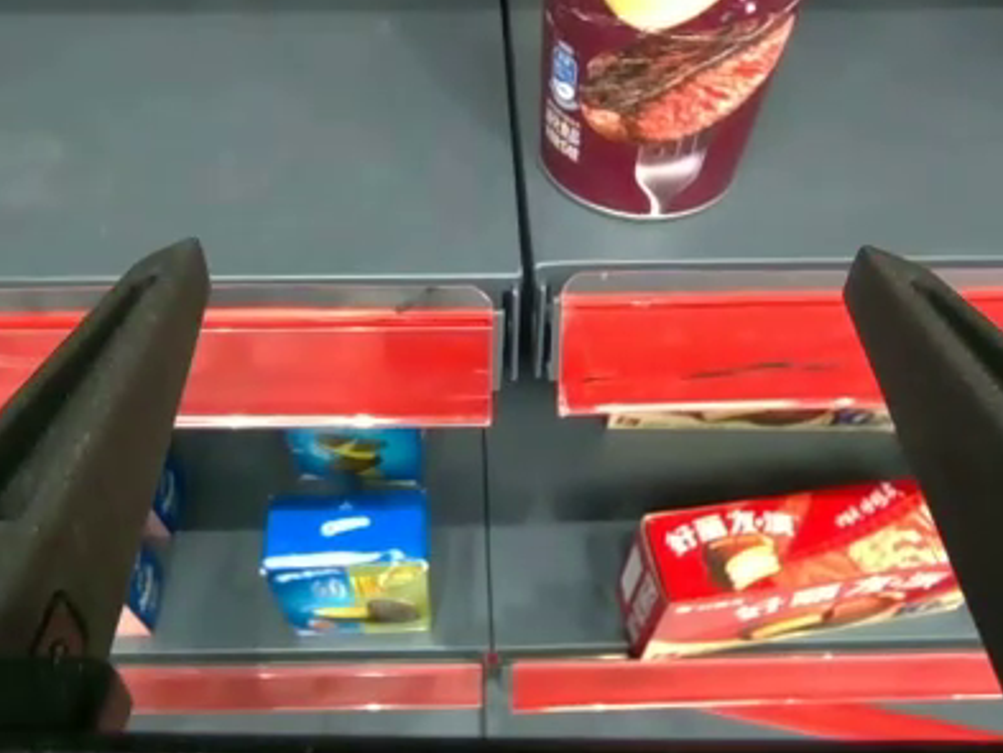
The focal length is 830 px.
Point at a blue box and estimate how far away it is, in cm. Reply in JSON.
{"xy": [343, 552], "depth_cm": 45.2}
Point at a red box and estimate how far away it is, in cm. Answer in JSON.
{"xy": [787, 565], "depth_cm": 47.2}
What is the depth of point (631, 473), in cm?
60.9
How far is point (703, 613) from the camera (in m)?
0.48
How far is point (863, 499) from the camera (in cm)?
49.1
